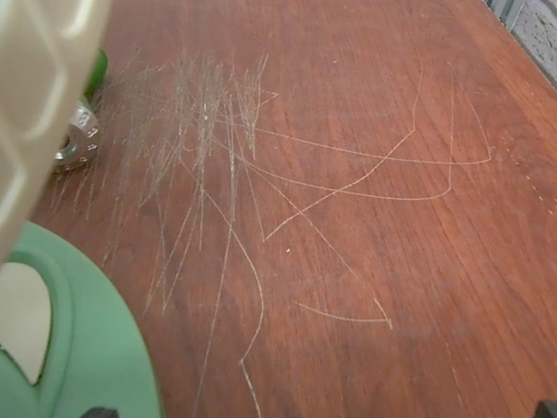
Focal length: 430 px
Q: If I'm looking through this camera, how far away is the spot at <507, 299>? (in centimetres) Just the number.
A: 20.6
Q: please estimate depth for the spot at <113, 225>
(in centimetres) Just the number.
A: 22.2
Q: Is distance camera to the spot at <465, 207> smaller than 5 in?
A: no
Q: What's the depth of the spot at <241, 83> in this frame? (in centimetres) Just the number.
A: 30.0
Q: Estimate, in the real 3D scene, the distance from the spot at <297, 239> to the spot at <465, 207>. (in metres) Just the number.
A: 0.104
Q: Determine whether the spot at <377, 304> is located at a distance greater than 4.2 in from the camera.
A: yes
